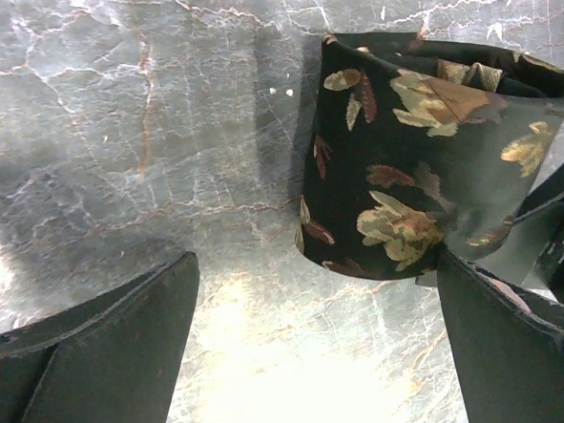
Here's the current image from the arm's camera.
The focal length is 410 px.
Input: distance from camera to pixel (x=386, y=183)? In cm, please. A rough figure will do. Number only.
Output: 13
Input: Does pixel (x=391, y=193) fall at a range of less than 20 cm from the camera?
Output: yes
Input: I want to know how far pixel (x=141, y=198) is from the camera. In cm, please. A rough figure will do. Number only.
Output: 15
Input: Need the closer of pixel (x=117, y=329) and pixel (x=136, y=222) to the camera.
Output: pixel (x=117, y=329)
Input: Camera-to-pixel (x=126, y=58) range? In cm, please. A rough figure will do. Number only.
Output: 14
Input: How far is it from pixel (x=117, y=329) over to pixel (x=141, y=198)? In cm, please. A rough figure will do. Number only.
Output: 6
Input: Checking: how far is pixel (x=238, y=190) from my camera right now? In cm, please. A rough figure will do. Number only.
Output: 16
Input: Determine the distance from pixel (x=386, y=183) to pixel (x=136, y=222). In cm, please. A rough figure will do. Number only.
Output: 9
